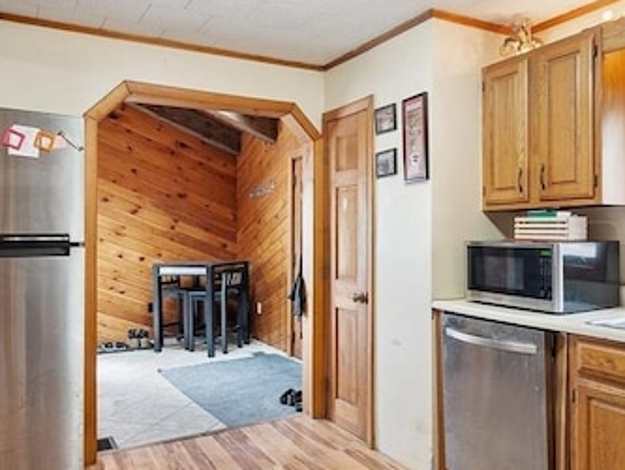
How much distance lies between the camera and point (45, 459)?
92.4 inches

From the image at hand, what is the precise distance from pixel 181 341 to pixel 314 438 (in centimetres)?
341

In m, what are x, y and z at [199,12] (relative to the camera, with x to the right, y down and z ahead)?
(-0.58, -1.15, 2.94)

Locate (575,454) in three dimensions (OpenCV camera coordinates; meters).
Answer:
(1.05, 0.87, 2.24)

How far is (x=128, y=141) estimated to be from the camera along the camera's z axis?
21.9ft

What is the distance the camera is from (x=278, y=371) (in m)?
5.29

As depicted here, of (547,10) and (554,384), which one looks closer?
(554,384)

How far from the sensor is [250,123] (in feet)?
20.2

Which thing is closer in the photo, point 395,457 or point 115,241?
point 395,457

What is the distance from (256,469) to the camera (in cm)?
315

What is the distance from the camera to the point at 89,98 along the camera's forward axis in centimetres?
319

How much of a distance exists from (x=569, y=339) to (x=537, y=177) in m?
0.84

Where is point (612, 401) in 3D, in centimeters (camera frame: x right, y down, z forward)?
(113, 62, 210)

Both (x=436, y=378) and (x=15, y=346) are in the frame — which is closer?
(x=15, y=346)

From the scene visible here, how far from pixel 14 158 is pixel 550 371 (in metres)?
2.32

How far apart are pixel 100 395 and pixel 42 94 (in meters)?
2.56

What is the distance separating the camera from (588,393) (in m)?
2.18

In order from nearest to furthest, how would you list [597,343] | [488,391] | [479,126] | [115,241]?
[597,343], [488,391], [479,126], [115,241]

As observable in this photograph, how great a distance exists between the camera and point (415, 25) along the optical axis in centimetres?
302

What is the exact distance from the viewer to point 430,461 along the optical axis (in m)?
2.97

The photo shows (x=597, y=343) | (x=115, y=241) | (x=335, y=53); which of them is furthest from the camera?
(x=115, y=241)

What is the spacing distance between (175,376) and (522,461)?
3466 millimetres

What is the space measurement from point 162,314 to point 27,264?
14.3 ft
